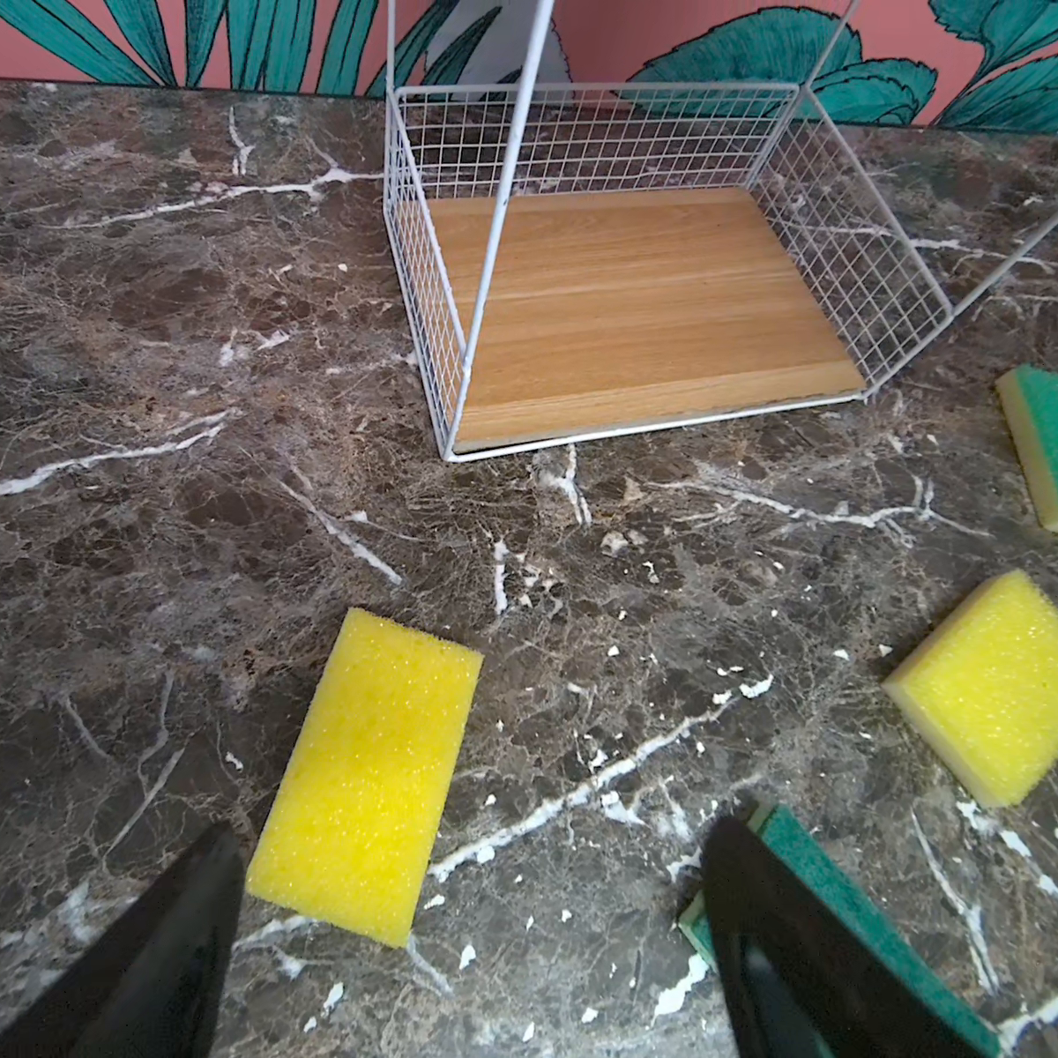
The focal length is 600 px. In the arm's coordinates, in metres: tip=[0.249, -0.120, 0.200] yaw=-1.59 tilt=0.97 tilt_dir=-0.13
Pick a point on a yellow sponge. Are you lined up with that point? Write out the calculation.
Yellow sponge: at (341, 857)
Where the gripper would land if it went straight down: (398, 854)
Error right in the image: about -0.023 m
Error up in the image: about -0.001 m
Image right, in the arm's axes = (cos(yaw), sin(yaw)) = (cos(-1.59), sin(-1.59)) = (-0.019, -1.000)
Image up, in the arm's axes = (-sin(yaw), cos(yaw)) = (1.000, -0.019)
Move = error right * image right + error up * image up = -0.023 * (-0.019, -1.000) + (-0.001) * (1.000, -0.019) = (-0.001, 0.023) m
Target = tip + move = (0.249, -0.120) + (-0.001, 0.023) = (0.248, -0.097) m
Distance to move = sqrt((-0.001)^2 + 0.023^2) = 0.023 m
Lined up (within 0.02 m)? 0.023 >= 0.02, so no
